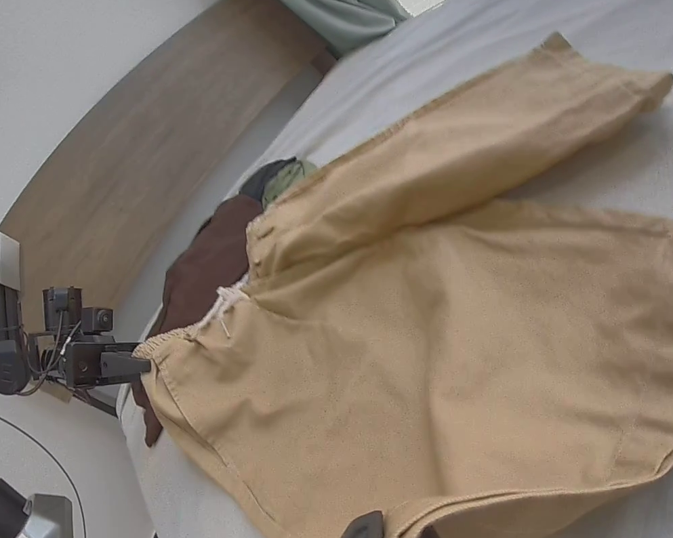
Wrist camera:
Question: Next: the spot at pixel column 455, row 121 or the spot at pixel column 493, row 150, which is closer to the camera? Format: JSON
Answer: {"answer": "spot at pixel column 493, row 150"}

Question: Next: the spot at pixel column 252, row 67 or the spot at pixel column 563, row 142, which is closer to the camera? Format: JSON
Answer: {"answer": "spot at pixel column 563, row 142"}

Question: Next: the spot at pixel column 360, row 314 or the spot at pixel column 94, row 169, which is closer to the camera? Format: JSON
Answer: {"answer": "spot at pixel column 360, row 314"}

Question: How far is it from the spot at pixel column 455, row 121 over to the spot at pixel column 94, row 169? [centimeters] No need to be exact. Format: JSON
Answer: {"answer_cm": 96}

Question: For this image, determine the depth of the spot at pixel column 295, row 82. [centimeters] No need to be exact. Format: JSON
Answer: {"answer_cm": 123}

